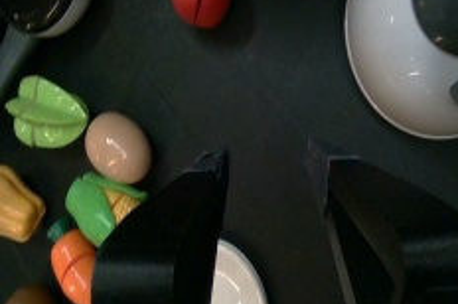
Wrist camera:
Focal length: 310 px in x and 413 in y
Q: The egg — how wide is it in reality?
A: 5.2 centimetres
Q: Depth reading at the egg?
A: 25.1 centimetres
